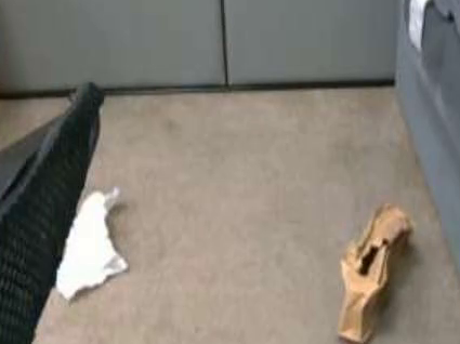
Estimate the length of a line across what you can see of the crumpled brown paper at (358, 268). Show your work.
Real size ≈ 6.3 cm
Endpoints: (341, 262), (388, 280)
Size in the image = √((388 − 341)² + (280 − 262)²) = 50 px
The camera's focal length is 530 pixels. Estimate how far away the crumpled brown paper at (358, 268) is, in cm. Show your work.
Distance from the camera = focal length × real size / size in the image = 530 × 6.3 / 50 = 66.8 cm
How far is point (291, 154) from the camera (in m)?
1.024
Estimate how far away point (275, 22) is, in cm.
118.3
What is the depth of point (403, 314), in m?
0.710
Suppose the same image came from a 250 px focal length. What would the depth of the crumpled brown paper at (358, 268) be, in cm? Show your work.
Distance from the camera = focal length × real size / size in the image = 250 × 6.3 / 50 = 31.5 cm
